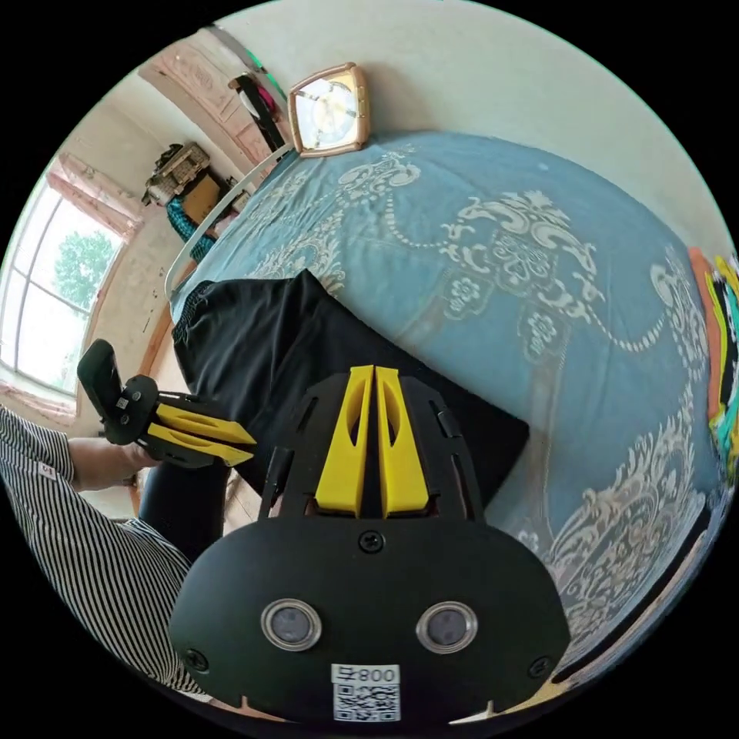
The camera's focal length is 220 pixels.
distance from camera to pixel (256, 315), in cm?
Depth: 41.8 centimeters.
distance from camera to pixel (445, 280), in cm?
Depth: 30.9 centimeters.
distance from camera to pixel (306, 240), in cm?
Depth: 45.7 centimeters.
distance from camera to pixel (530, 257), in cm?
Depth: 26.7 centimeters.
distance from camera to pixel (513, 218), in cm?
Depth: 28.8 centimeters.
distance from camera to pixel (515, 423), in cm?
Depth: 21.2 centimeters.
